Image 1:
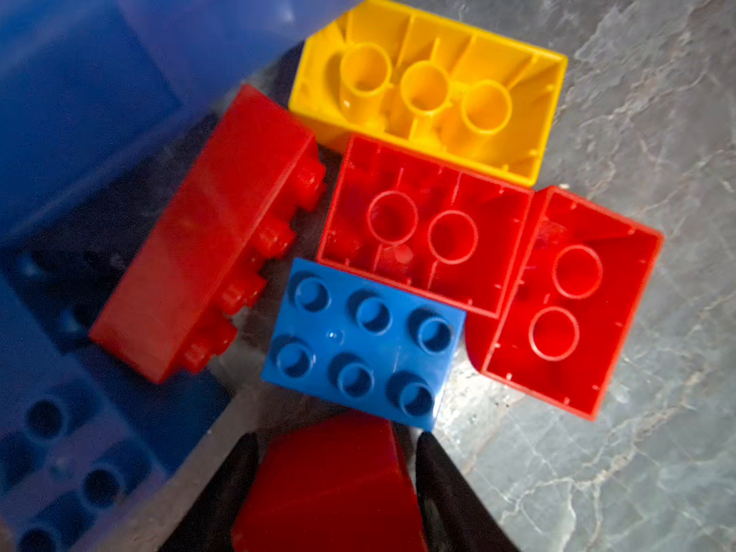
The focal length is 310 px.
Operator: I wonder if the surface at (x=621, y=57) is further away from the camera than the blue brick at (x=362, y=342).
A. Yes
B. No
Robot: A. Yes
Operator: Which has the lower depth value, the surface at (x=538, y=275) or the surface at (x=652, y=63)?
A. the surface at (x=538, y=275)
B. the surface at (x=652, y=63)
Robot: A. the surface at (x=538, y=275)
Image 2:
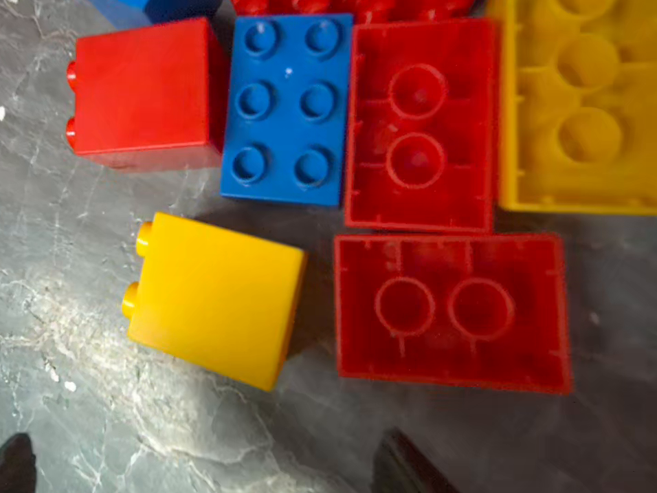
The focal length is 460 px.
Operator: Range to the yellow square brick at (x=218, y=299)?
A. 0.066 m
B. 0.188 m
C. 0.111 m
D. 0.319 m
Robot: C. 0.111 m
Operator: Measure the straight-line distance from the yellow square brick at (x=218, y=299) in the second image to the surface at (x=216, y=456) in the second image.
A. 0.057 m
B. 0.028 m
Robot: A. 0.057 m
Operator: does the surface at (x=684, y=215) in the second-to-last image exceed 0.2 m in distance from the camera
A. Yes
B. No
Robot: B. No
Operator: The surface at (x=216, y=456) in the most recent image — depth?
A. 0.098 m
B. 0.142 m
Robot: B. 0.142 m
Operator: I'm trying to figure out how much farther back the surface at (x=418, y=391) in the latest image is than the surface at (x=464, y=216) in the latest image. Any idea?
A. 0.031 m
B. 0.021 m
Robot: B. 0.021 m
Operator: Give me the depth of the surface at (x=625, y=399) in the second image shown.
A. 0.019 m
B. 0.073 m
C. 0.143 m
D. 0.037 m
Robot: C. 0.143 m
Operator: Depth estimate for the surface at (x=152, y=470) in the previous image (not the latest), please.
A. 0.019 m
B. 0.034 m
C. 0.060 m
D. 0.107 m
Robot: C. 0.060 m
